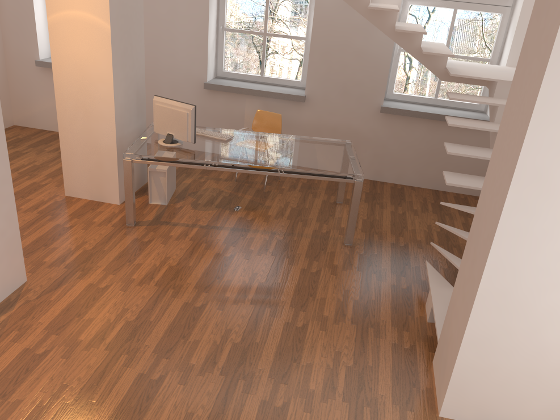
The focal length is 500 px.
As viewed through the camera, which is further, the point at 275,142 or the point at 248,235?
the point at 275,142

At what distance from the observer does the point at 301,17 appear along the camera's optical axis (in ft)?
26.4

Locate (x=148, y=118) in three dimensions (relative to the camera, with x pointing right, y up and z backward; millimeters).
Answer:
(-1824, 1261, -6976)

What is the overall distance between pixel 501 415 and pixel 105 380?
242 centimetres

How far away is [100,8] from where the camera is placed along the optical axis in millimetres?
4542

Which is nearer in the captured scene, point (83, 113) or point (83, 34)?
point (83, 34)

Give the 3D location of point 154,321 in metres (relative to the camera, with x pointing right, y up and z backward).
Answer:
(-0.92, -0.81, -3.67)

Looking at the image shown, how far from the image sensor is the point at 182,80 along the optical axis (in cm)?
666

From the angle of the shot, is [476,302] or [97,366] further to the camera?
[97,366]

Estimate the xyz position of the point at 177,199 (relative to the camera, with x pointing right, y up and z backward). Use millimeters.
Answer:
(-1144, 117, -5602)

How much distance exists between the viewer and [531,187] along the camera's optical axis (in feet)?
7.96

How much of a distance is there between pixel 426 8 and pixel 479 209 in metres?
5.69

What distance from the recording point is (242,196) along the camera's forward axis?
5845 millimetres

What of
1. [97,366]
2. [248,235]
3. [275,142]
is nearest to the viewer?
[97,366]

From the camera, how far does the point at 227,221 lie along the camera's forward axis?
523 cm

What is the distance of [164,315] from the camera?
374cm

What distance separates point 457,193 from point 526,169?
14.0 ft

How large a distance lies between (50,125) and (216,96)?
2.59 metres

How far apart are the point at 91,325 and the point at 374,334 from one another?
2054mm

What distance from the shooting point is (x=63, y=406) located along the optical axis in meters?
2.90

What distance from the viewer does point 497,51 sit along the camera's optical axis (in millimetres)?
6089

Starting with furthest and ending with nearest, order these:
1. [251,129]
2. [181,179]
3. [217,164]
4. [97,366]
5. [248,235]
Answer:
[251,129]
[181,179]
[248,235]
[217,164]
[97,366]

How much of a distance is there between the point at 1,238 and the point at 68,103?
1867 millimetres
